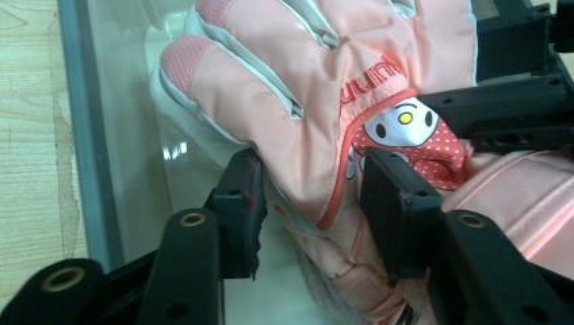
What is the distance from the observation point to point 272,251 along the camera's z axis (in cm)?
17.0

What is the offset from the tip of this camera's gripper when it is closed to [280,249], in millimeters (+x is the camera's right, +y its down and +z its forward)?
(-13, 43, 57)

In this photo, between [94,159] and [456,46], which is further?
[456,46]

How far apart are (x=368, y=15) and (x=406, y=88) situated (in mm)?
28

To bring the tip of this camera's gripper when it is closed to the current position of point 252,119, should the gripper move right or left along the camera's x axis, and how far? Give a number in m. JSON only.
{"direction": "left", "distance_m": 0.020}

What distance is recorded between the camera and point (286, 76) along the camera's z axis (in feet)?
0.303

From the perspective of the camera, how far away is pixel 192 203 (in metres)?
0.161

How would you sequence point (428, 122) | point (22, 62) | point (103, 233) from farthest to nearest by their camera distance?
point (22, 62) > point (428, 122) > point (103, 233)

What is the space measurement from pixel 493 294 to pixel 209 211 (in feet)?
0.185

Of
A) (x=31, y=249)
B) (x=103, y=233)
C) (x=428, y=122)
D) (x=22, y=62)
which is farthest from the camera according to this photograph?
(x=22, y=62)

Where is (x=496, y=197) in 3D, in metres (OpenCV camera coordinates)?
(0.064, 0.010, 0.089)

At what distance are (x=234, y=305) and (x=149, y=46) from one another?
0.529 feet

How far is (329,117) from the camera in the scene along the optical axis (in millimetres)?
88

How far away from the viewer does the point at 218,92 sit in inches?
3.61

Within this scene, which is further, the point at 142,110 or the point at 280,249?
the point at 280,249

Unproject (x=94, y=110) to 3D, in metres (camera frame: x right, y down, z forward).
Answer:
(-0.059, -0.016, 0.089)

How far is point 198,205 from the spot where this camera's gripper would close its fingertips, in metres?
0.077

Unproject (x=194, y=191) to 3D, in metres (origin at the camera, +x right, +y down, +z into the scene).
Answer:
(-0.052, 0.016, 0.164)

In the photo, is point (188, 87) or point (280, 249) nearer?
point (188, 87)

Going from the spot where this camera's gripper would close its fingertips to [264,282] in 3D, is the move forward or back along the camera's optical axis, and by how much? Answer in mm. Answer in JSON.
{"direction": "forward", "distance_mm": 51}

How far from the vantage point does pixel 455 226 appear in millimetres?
61

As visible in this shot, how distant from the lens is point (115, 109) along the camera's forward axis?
0.342 feet

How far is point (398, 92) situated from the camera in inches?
3.89

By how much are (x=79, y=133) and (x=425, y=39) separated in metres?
0.120

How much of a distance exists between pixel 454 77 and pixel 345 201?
66 mm

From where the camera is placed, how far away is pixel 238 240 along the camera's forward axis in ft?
0.232
